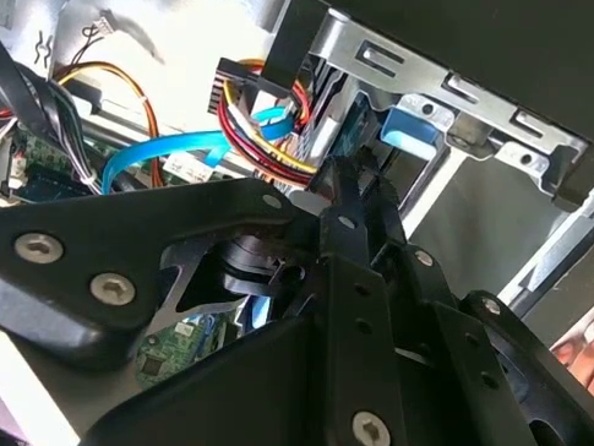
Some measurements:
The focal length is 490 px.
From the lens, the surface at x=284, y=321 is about 8.6 centimeters away.
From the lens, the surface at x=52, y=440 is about 6.4 centimeters away.
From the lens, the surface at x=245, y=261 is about 10.8 centimeters away.
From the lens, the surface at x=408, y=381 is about 8.5 centimeters away.
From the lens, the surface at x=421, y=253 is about 12.7 centimeters away.
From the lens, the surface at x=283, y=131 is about 20.9 centimeters away.
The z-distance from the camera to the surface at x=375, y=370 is 7.4 centimeters.
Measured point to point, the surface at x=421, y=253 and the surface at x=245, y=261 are 4.8 centimeters apart.
